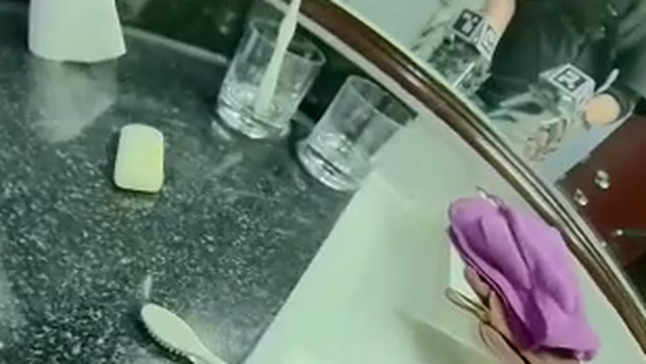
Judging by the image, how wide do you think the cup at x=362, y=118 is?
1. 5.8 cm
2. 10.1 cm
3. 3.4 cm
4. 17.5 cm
1
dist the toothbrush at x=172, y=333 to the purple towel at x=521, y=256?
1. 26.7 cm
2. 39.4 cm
1
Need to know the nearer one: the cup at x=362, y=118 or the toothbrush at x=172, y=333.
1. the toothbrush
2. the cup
1
